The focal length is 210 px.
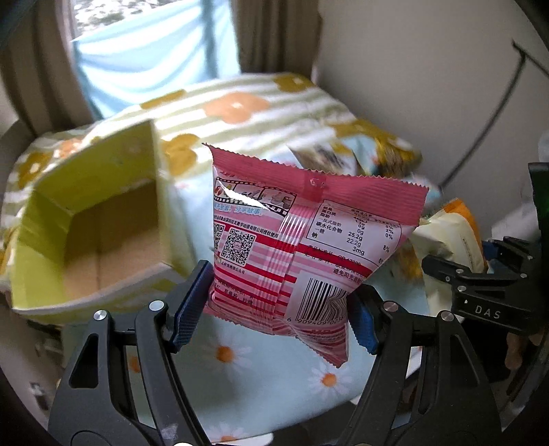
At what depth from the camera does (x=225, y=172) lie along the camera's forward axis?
110mm

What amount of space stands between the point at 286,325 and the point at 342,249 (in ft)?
0.15

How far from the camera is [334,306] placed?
0.08 meters

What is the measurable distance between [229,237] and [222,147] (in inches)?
26.54

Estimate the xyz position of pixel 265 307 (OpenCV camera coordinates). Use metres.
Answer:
(-0.004, 0.044, 0.088)

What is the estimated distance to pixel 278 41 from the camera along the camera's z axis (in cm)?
100.8

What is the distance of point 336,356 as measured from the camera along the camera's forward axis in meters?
0.10

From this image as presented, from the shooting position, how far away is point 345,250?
0.275 feet

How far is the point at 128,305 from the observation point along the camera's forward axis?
147 millimetres

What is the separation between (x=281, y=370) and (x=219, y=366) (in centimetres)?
7.7

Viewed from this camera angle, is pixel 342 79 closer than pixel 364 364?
No

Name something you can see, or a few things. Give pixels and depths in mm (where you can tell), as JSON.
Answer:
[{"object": "light blue daisy cloth", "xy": [240, 357], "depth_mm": 212}, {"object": "open yellow-green cardboard box", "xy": [92, 233]}, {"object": "pink striped snack bag", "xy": [302, 247], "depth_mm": 87}, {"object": "black cable", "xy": [488, 126]}, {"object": "striped flowered cushion", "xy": [240, 103], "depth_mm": 863}]

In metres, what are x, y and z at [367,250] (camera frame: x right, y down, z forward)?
(0.040, 0.017, 0.083)

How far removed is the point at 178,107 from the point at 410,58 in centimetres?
105.1

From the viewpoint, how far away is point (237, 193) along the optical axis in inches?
4.11

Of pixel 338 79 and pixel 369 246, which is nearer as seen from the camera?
pixel 369 246

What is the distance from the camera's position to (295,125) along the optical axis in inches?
31.09

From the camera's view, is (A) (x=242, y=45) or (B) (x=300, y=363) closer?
(B) (x=300, y=363)
